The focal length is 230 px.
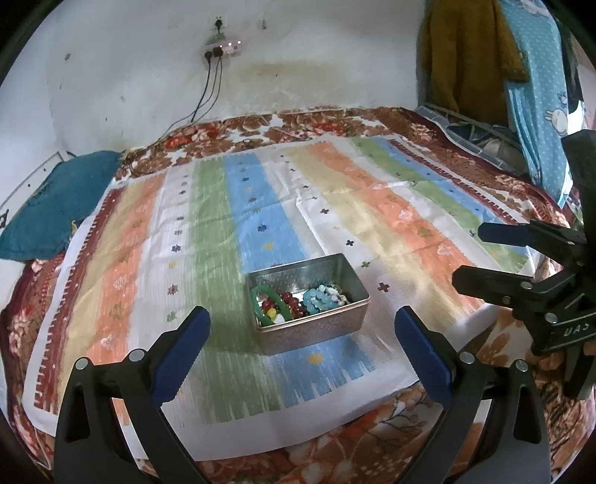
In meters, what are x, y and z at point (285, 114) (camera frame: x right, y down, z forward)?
(-0.078, -0.622, 0.960)

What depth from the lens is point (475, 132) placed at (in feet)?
2.773

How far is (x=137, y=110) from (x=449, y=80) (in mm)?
1616

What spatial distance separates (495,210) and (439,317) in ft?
1.718

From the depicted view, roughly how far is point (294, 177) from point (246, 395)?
547mm

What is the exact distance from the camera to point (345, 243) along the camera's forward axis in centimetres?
42.5

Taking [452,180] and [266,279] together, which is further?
[452,180]

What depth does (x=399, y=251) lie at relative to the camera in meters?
0.410

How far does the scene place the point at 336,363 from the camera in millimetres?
257

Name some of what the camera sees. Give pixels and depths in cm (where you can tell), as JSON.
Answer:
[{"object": "silver metal tin", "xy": [317, 337], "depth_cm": 27.4}, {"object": "wall socket", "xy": [222, 45]}, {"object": "green bangle", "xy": [255, 304]}, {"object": "floral bedspread", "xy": [335, 123], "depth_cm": 96.3}, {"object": "light-blue bead bracelet", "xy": [317, 300]}, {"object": "teal pillow", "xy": [55, 208]}]

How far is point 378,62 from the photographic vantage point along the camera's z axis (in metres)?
0.920

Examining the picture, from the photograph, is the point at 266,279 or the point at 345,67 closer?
the point at 266,279

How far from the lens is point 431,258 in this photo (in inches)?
15.53

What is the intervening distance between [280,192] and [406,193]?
0.345 m

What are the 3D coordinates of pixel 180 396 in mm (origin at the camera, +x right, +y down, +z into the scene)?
(-151, 187, 210)

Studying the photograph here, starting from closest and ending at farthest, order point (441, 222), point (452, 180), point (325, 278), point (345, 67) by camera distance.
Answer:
point (325, 278)
point (441, 222)
point (452, 180)
point (345, 67)

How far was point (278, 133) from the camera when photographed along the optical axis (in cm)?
88.8

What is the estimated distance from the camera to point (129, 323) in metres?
0.282
